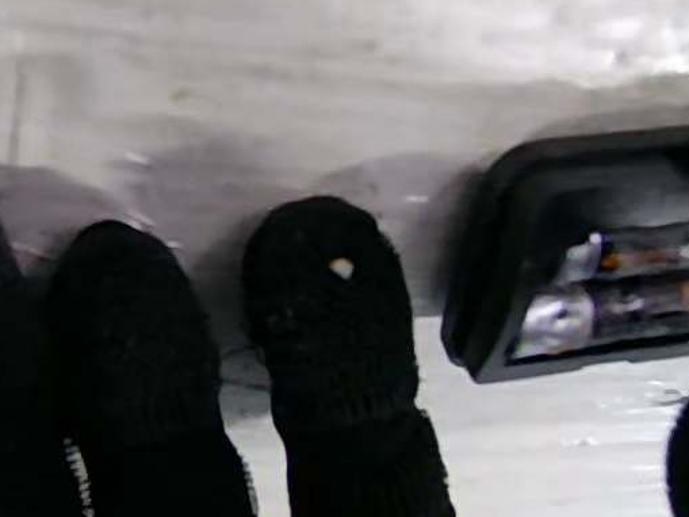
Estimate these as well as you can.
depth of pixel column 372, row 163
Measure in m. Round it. About 0.09 m from the camera.
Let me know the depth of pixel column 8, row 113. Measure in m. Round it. The camera is 0.07 m from pixel column 8, row 113.
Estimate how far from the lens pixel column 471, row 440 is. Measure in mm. The camera is 146 mm from pixel column 471, row 440.
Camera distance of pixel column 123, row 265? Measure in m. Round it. Around 0.08 m.
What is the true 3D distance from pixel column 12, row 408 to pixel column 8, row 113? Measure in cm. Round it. roughly 3 cm
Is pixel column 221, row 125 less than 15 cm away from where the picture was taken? yes
